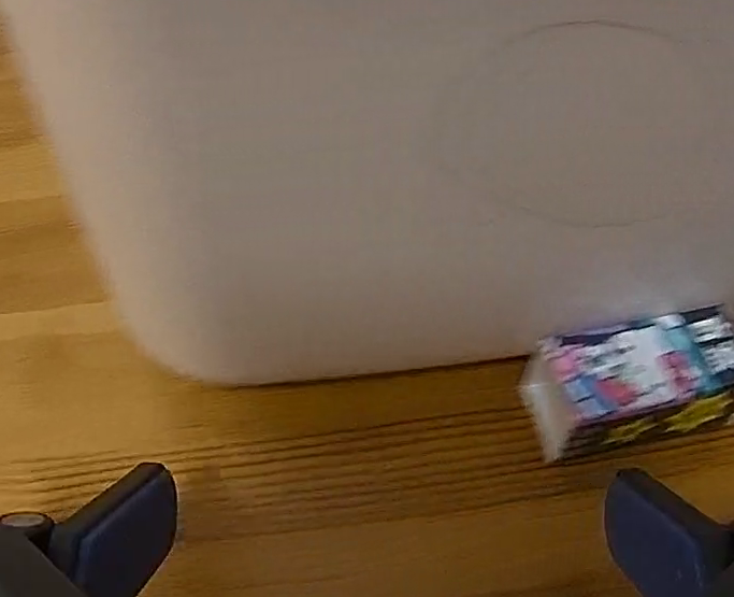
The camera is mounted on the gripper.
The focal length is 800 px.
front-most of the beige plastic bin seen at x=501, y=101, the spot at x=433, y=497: The beige plastic bin seen at x=501, y=101
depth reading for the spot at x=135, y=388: 0.197 m
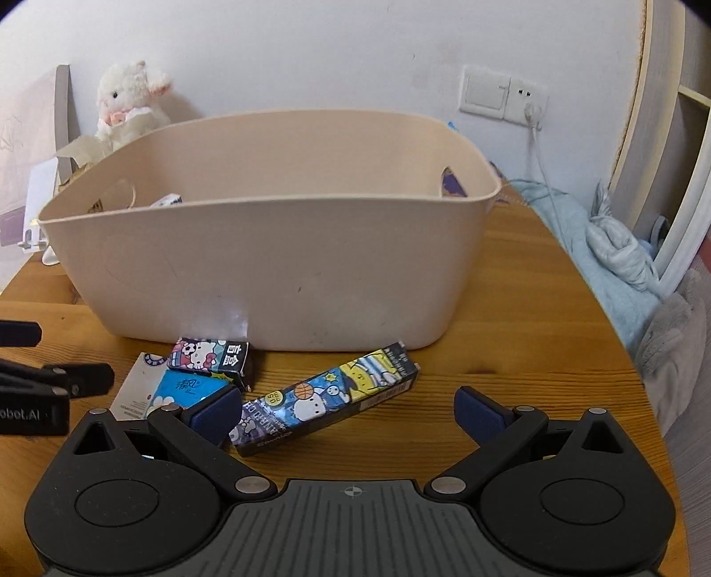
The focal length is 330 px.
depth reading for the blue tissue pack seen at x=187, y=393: 0.168 m
